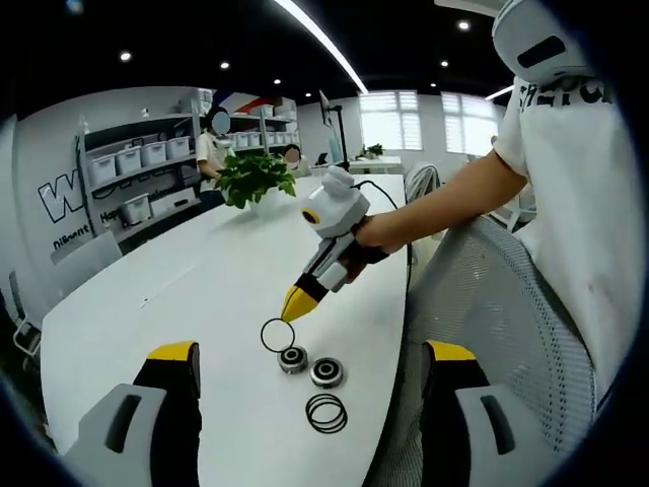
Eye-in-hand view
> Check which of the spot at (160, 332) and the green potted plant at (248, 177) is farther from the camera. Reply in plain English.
The green potted plant at (248, 177) is the farther one.
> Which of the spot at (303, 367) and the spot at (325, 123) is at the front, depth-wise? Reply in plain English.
The spot at (303, 367), it seems.
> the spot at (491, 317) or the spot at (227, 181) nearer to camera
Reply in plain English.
The spot at (491, 317).
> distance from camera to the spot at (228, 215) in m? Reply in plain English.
Depth: 1.060m.
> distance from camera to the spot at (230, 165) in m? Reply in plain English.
It's about 0.842m away.
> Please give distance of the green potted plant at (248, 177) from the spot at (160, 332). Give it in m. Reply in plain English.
I get 0.689m.
